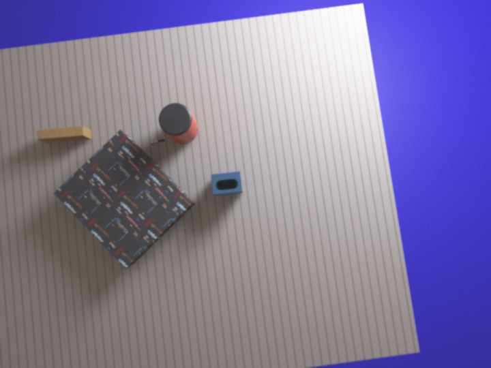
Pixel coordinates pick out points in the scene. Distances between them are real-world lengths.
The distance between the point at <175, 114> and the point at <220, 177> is 17.1 cm.
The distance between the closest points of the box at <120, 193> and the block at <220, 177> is 5.2 cm.
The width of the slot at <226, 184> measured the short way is 2.3 cm.
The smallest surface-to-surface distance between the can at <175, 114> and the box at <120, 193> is 7.0 cm.
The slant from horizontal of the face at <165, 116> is 0°.
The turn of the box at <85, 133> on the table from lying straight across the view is 5°.
